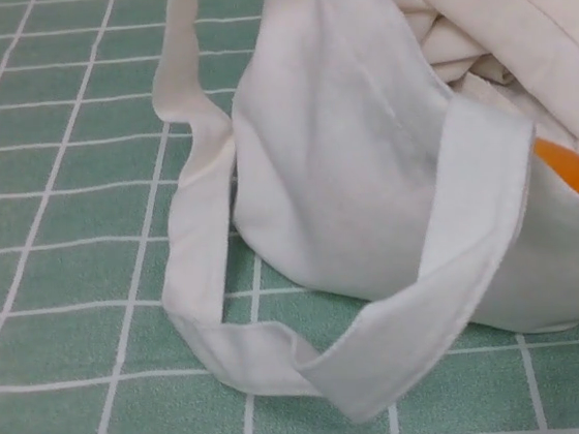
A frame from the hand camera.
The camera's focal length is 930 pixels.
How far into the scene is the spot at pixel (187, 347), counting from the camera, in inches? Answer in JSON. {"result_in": 13.0}
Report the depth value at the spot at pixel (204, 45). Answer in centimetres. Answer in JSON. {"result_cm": 50.7}
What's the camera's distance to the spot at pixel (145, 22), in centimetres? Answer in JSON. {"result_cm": 54.0}
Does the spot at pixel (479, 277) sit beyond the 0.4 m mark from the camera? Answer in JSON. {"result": false}
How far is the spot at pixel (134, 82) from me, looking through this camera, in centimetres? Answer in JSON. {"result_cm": 48.8}
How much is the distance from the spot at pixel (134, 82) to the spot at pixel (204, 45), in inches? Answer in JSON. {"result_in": 1.7}
